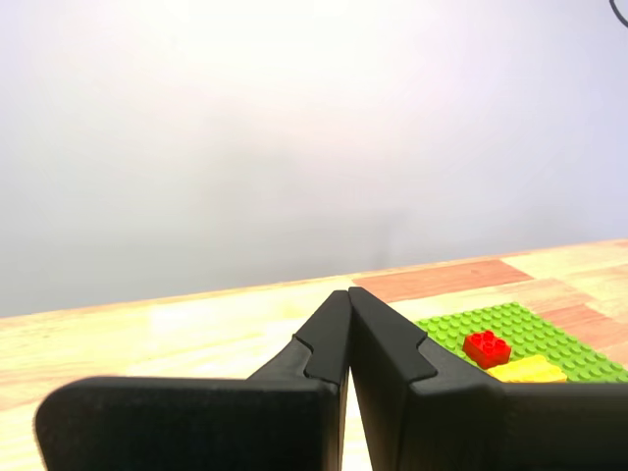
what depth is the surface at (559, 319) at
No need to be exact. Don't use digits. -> forty-eight centimetres
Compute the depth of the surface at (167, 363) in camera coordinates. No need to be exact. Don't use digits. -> thirty-six centimetres
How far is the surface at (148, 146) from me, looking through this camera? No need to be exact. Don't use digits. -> eighty-seven centimetres
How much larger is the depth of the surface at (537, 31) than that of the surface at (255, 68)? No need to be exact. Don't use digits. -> twenty-three centimetres
